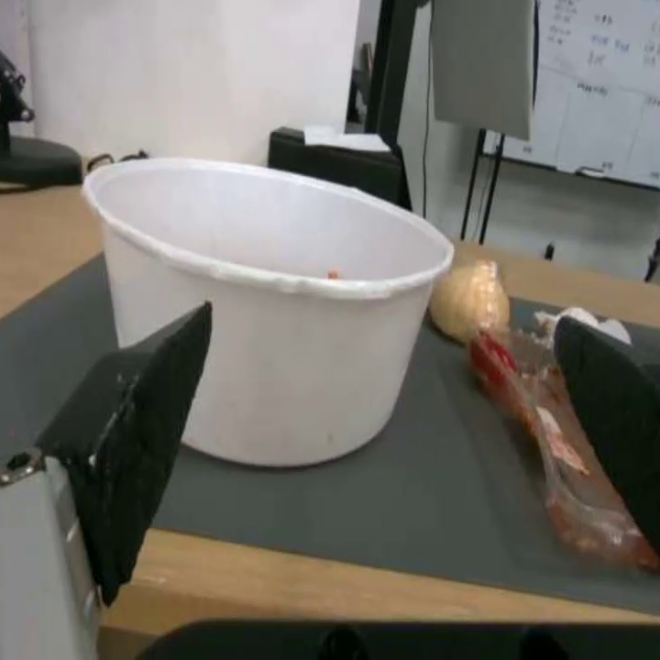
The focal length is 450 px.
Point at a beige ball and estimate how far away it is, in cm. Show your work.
Pixel: (467, 301)
Opposite edges: (431, 314), (504, 290)
Size in pixels = sqrt((504 - 431)^2 + (314 - 290)^2) = 77 px
True size: about 7.0 cm
Distance = focal length * true size / size in pixels = 450 * 7.0 / 77 = 40.9 cm
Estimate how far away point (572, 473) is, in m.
0.262
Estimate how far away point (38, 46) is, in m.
0.721
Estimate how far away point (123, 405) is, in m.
0.083
